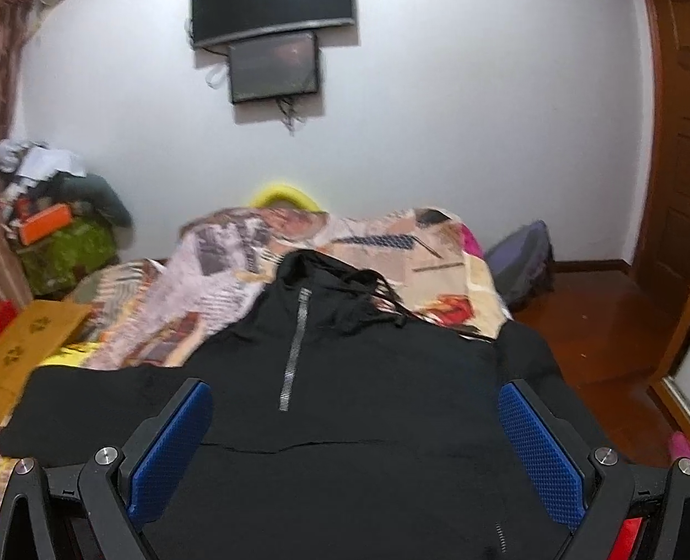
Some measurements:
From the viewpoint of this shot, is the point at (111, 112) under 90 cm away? no
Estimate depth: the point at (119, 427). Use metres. 0.370 m
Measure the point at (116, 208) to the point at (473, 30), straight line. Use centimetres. 193.4 cm
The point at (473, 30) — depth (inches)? 45.4 in
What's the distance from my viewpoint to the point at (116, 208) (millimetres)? 1446 mm
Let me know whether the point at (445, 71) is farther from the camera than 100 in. no
